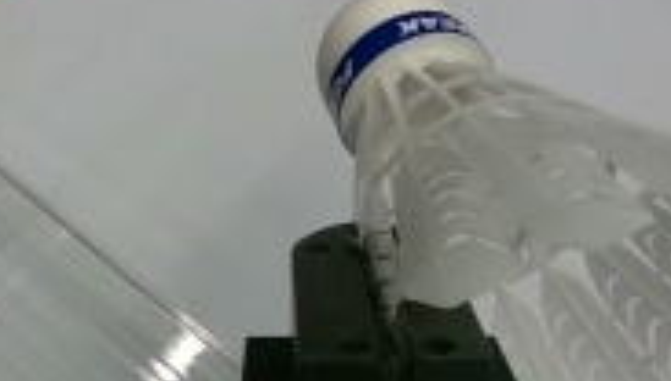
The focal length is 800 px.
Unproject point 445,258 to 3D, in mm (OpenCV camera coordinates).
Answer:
(12, 8, 92)

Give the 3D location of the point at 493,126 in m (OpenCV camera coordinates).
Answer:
(0.017, -0.007, 0.091)

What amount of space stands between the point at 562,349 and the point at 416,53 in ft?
0.154

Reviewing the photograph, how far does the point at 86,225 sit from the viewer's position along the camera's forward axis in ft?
1.042

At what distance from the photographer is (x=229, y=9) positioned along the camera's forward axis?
0.380m

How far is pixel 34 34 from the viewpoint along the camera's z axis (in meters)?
0.370

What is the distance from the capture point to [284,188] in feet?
1.079

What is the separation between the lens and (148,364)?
0.944ft

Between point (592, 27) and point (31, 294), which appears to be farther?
point (592, 27)

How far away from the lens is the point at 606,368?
108 millimetres

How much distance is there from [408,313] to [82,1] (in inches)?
13.12

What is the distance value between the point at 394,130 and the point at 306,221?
22.6 centimetres

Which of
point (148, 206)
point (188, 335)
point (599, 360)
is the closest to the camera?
point (599, 360)

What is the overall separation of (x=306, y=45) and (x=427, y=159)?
0.932ft

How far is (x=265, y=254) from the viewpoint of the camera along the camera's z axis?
1.026 feet

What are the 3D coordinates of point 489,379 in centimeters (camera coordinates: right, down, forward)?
(1.6, 2.0, 8.3)

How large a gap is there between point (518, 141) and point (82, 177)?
271 mm

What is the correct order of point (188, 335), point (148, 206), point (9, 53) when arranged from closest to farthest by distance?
point (188, 335) < point (148, 206) < point (9, 53)

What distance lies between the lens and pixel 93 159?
0.335 metres

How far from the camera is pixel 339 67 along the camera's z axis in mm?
111

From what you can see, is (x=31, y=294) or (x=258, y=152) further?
(x=258, y=152)

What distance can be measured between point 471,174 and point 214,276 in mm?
229
